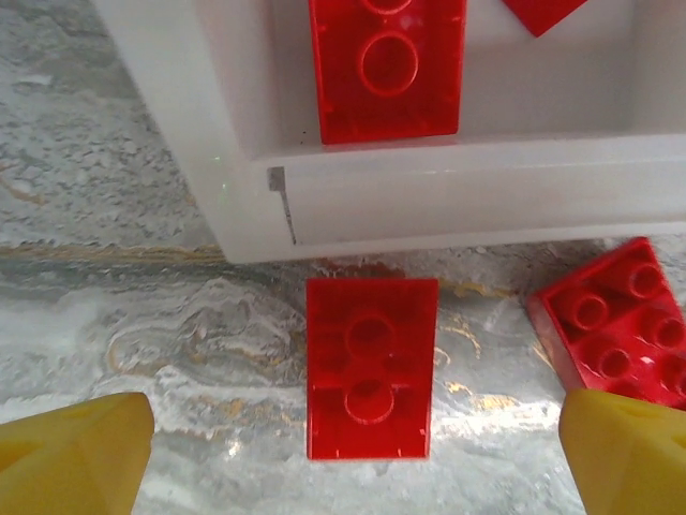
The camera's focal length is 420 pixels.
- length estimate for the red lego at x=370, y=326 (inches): 1.9
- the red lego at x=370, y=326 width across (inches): 1.2
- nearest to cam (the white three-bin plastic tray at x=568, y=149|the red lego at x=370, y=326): white three-bin plastic tray
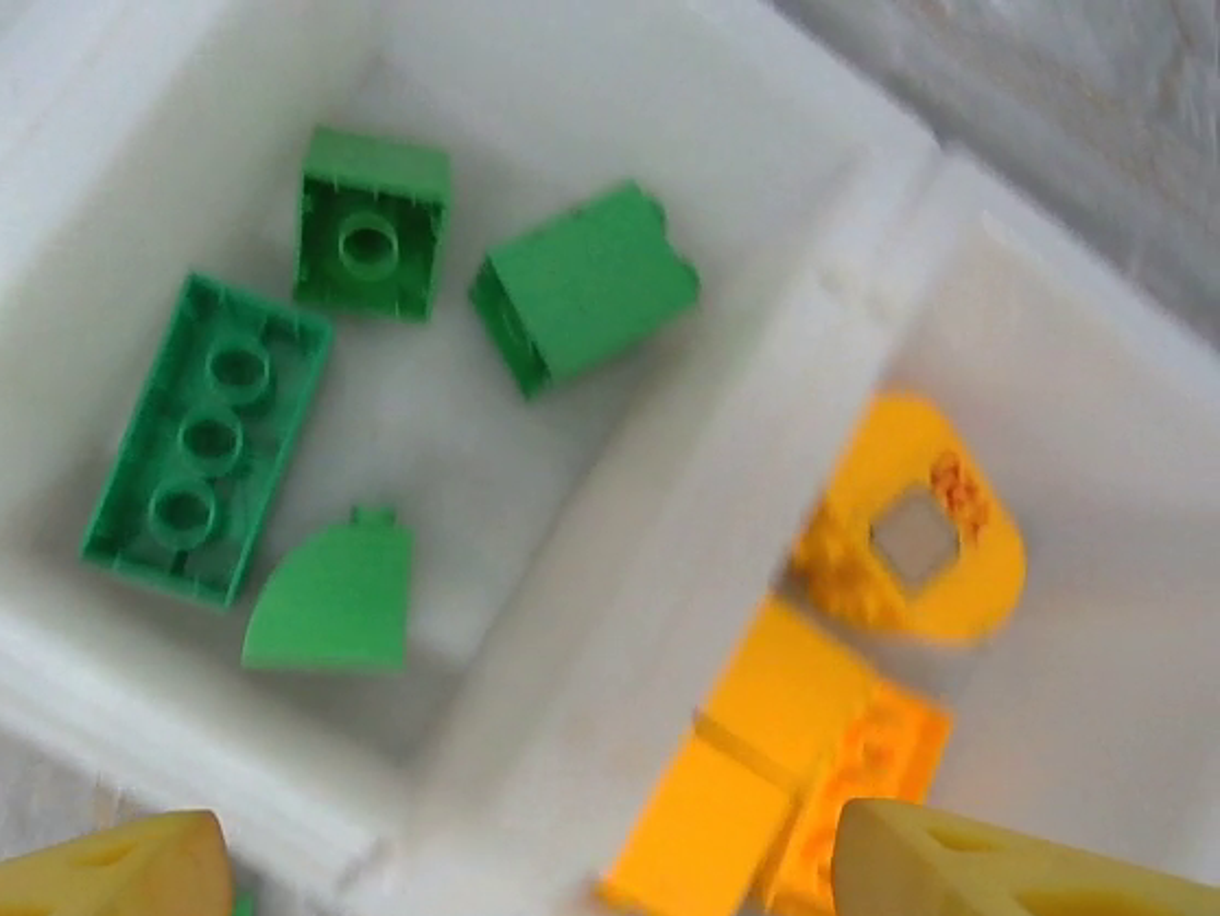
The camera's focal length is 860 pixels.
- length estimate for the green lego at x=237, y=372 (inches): 2.5
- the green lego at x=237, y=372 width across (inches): 1.2
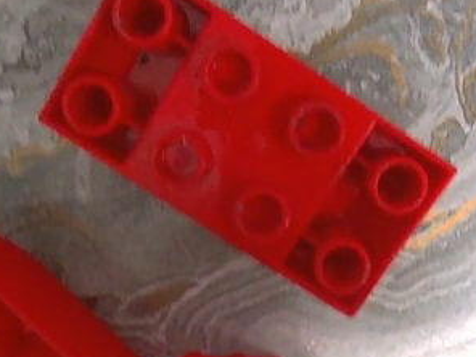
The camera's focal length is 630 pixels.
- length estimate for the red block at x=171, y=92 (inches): 2.4
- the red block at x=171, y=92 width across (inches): 1.2
